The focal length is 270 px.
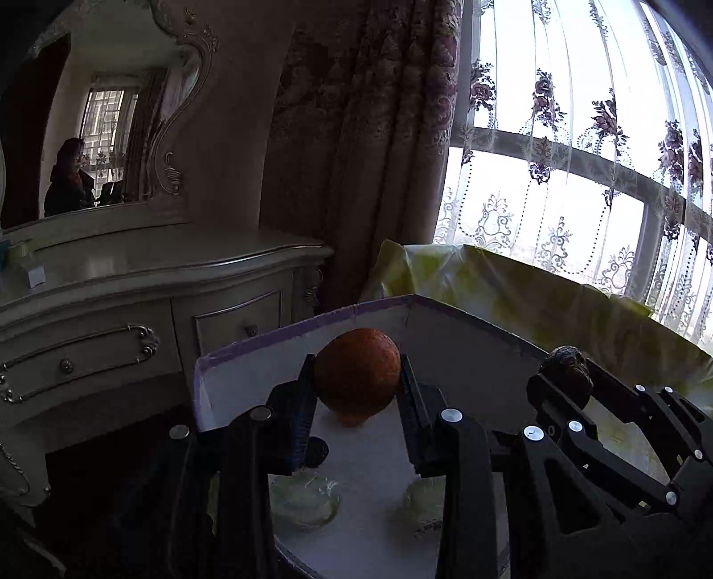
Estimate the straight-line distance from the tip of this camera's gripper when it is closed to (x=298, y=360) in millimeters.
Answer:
167

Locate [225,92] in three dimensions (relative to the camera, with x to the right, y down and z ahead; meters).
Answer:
(-0.415, -0.636, 0.608)

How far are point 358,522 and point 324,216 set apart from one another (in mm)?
668

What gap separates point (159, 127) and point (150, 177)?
0.483 feet

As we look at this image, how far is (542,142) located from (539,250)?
287mm

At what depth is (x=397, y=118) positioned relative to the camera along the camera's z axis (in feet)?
1.656

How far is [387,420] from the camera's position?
0.308 metres

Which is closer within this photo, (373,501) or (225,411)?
(373,501)

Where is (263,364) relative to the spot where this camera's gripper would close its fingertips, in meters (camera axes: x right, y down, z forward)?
(-0.091, 0.031, 0.116)

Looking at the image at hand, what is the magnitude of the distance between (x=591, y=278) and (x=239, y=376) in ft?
2.481

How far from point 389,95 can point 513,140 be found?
358mm

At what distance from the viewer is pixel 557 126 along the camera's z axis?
468 millimetres

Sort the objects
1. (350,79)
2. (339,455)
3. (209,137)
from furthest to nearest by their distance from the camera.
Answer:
(209,137), (350,79), (339,455)

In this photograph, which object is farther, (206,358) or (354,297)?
(354,297)

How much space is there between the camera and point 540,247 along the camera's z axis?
0.580 meters

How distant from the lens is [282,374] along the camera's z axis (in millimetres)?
271

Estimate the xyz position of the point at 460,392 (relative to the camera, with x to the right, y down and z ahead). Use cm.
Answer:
(14.5, 13.8, 35.6)

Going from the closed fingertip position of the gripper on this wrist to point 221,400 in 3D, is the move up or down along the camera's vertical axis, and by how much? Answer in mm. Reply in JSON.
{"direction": "down", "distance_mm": 62}

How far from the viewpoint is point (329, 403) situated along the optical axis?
0.330 ft

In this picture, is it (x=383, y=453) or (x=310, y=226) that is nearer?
(x=383, y=453)

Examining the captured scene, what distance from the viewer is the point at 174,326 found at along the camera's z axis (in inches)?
15.33

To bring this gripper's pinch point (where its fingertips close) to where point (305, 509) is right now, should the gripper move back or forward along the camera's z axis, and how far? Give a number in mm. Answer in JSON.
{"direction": "forward", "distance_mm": 32}

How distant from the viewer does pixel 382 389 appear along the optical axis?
0.097 meters

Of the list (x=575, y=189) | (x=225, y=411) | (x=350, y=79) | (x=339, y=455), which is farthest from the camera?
(x=350, y=79)

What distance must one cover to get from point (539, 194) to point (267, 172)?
32.88 inches

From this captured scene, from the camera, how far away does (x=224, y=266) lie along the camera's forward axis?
399mm

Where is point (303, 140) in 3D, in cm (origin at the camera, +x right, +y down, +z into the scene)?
(-16.3, -46.1, 71.2)
